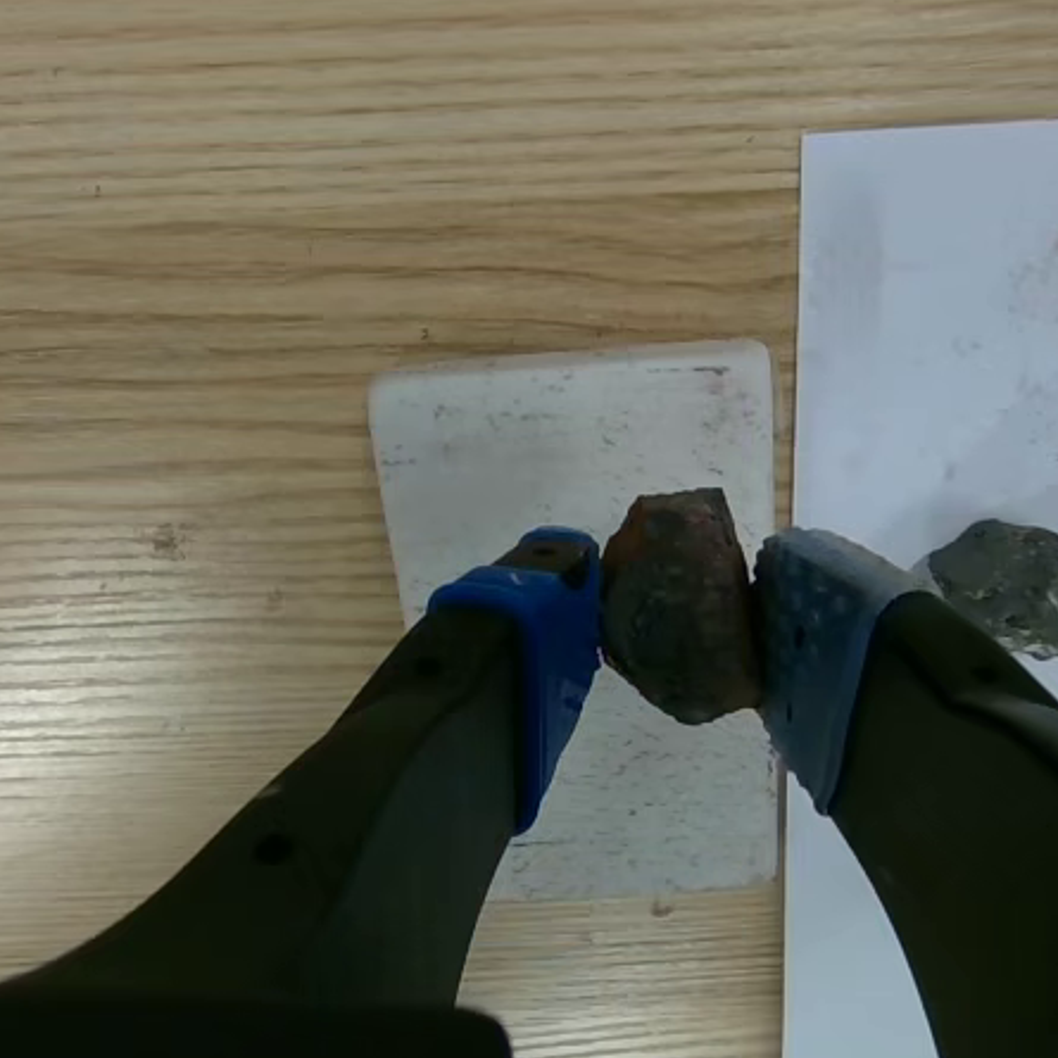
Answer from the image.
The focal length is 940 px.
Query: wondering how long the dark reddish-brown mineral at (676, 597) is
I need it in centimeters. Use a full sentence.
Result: In real life, the dark reddish-brown mineral at (676, 597) is about 3.3 cm long.
